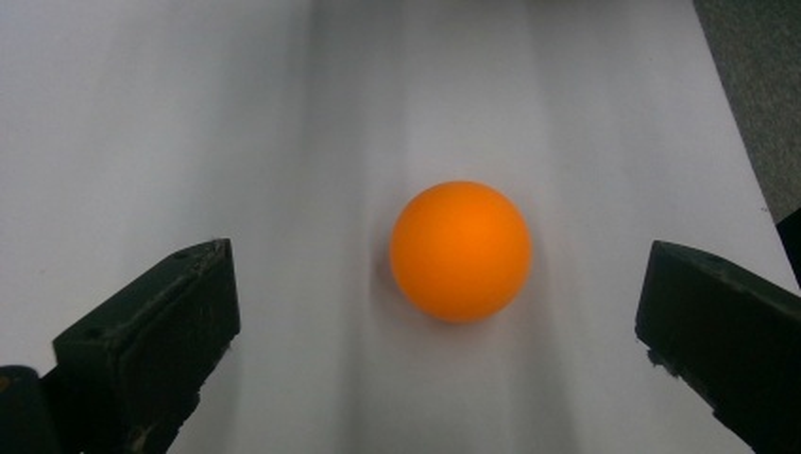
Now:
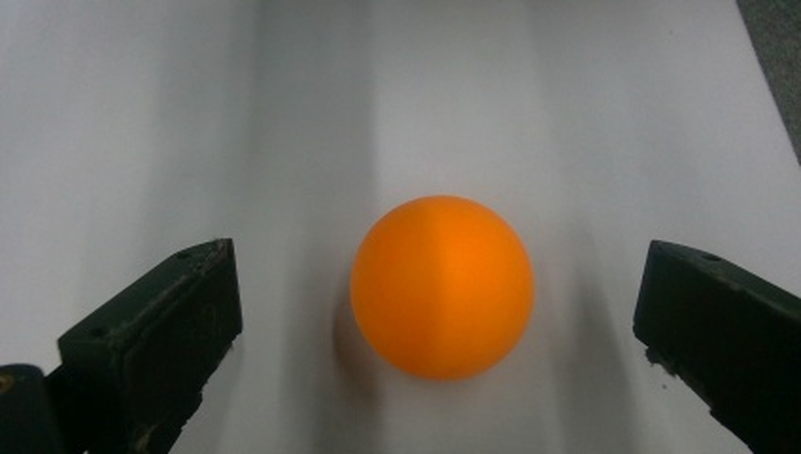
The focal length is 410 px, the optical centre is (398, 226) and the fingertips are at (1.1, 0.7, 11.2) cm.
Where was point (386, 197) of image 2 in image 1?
[414, 183]
